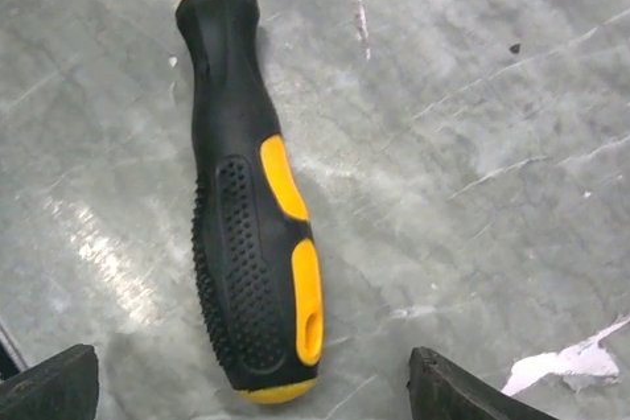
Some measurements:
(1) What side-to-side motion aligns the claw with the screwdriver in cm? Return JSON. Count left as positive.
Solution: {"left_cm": -0.2}
